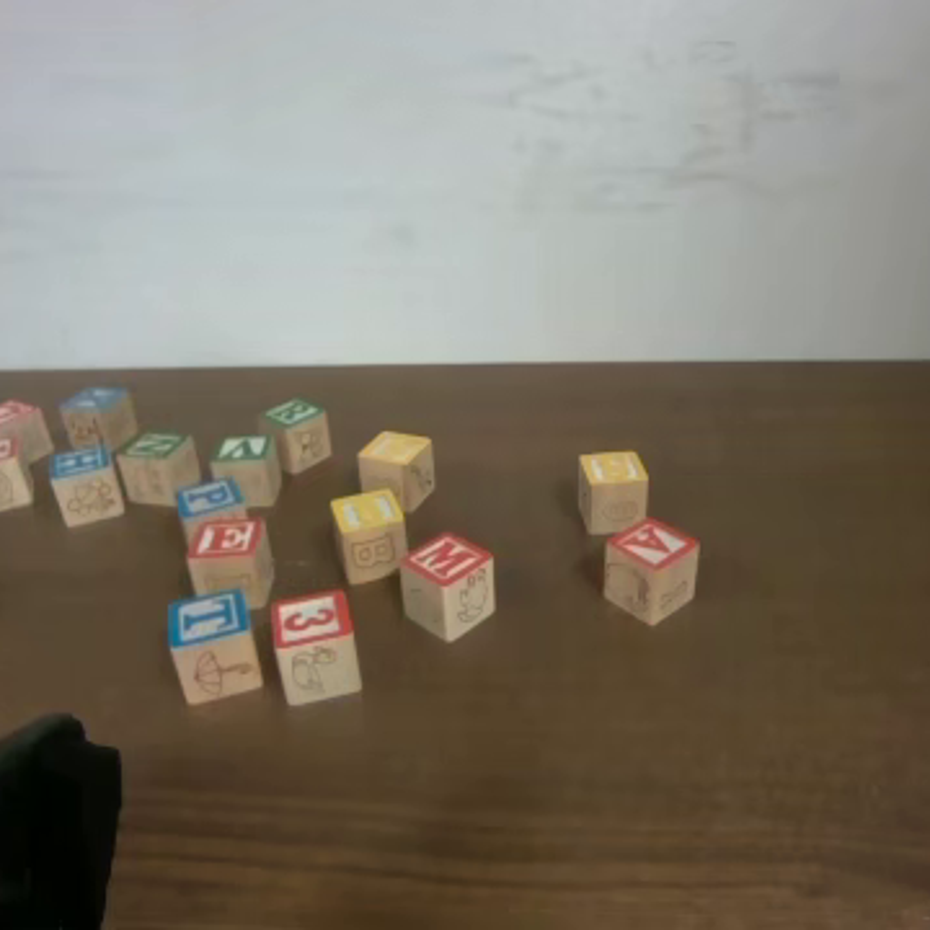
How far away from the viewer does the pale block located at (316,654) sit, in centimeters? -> That's 32.6 cm.
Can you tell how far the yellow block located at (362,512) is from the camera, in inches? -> I'd estimate 15.7 in.
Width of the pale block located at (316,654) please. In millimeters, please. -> I'd put it at 28 mm.
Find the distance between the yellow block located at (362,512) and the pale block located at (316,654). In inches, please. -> 3.5 in
